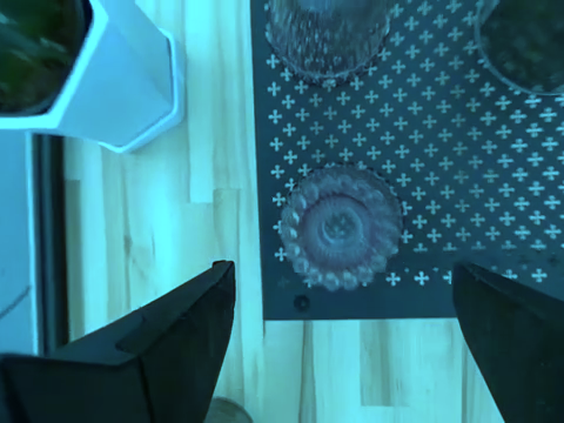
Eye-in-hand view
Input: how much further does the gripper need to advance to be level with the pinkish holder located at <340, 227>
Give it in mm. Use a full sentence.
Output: Looking down the gripper's axis, the fingertips are behind the pinkish holder located at <340, 227> by 28 millimeters.
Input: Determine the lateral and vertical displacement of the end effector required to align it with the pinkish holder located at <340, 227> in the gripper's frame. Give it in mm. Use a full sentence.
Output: In the wrist camera view, aligning the jaws with the pinkish holder located at <340, 227> takes a move of 1 millimeter left and 6 millimeters up.
